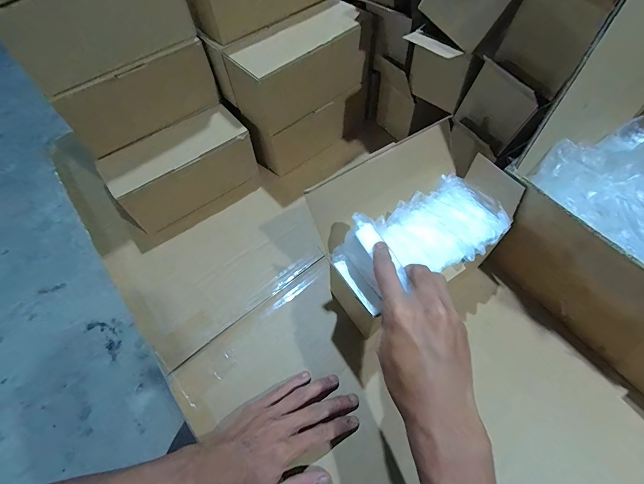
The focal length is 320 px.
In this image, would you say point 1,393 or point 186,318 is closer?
point 186,318

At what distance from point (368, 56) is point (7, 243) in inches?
66.90

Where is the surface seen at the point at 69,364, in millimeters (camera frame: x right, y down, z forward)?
(-880, 424, 1124)

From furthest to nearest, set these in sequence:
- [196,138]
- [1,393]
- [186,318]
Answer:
[1,393]
[196,138]
[186,318]

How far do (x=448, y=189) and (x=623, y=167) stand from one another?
0.216m

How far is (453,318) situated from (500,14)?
0.343 meters

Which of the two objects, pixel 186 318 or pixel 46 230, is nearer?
pixel 186 318

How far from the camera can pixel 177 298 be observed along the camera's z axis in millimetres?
466

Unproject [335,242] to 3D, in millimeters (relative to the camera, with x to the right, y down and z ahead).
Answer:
(16, 0, 385)

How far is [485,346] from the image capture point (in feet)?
1.365

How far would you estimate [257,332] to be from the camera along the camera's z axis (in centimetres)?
44.5

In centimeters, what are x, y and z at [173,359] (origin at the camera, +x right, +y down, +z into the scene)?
(-19.3, 15.2, 41.8)

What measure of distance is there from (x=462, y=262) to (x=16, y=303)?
1637 millimetres

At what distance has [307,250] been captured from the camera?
504mm

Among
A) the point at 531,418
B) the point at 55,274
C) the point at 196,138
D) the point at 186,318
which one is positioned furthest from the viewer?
the point at 55,274

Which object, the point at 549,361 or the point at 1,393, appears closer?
the point at 549,361

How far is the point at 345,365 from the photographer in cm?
41.6

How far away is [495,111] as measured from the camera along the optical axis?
0.428m

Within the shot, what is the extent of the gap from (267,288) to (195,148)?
0.237 m

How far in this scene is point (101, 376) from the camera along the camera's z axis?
110.7cm

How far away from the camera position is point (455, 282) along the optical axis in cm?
45.9

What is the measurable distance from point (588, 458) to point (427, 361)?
27.9 centimetres

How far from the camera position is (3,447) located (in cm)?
103.0
